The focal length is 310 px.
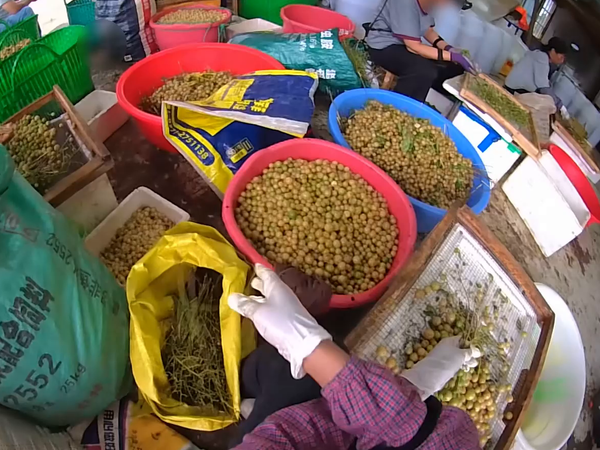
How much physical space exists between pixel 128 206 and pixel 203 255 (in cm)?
34.4

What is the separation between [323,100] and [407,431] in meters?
1.241

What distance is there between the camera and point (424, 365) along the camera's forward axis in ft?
1.180

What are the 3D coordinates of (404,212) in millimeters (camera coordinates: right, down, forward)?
(257, -34, 733)

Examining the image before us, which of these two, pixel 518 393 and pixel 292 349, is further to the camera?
pixel 518 393

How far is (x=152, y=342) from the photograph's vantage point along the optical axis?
17.54 inches

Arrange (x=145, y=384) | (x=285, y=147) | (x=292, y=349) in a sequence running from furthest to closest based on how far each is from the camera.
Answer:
(x=285, y=147) > (x=145, y=384) > (x=292, y=349)

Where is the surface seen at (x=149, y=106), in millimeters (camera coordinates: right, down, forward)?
(-533, -453, 996)

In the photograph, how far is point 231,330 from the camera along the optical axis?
486 mm

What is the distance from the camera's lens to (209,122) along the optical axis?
2.711 feet

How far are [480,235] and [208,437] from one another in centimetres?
80.2

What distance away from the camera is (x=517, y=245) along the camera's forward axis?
35.66 inches

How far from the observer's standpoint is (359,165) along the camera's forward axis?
2.664 feet

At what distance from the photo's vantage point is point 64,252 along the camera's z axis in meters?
0.392

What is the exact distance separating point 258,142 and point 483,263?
67.2cm

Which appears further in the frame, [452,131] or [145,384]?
[452,131]

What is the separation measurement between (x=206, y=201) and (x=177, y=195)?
0.097 metres

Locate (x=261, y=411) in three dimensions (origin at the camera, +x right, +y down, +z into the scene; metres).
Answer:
(-0.046, 0.248, 0.359)

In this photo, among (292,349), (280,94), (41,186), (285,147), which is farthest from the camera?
(280,94)

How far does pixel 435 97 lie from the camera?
1.099 m

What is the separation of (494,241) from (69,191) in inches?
37.66

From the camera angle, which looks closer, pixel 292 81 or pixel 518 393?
pixel 518 393

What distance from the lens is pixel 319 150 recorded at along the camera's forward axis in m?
0.816
